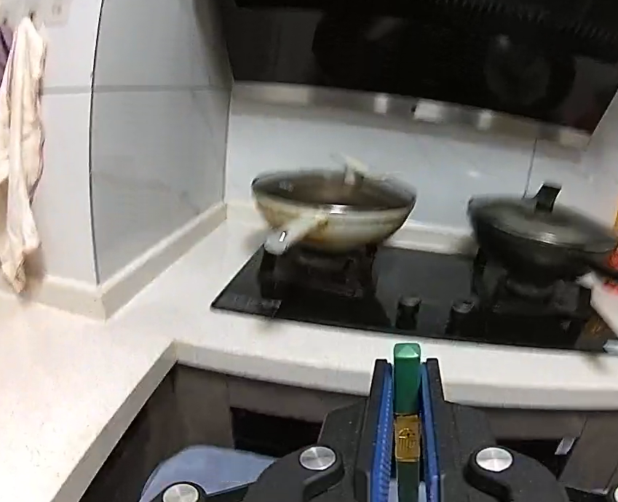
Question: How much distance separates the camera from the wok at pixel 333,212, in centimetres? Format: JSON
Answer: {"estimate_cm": 74.8}

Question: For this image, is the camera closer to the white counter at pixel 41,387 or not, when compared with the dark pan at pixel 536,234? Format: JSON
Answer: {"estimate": true}

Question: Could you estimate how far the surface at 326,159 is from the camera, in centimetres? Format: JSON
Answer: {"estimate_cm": 112.3}

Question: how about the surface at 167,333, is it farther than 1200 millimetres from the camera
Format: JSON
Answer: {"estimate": false}

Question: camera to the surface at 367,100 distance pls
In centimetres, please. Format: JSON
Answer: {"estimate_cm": 100.0}

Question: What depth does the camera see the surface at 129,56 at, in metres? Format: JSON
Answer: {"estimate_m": 0.638}

